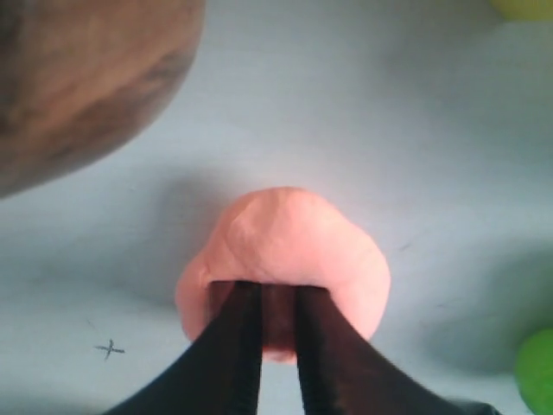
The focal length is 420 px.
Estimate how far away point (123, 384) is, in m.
0.162
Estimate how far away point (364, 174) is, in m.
0.131
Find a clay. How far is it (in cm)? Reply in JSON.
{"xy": [281, 235], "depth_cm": 10.4}
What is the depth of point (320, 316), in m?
0.092
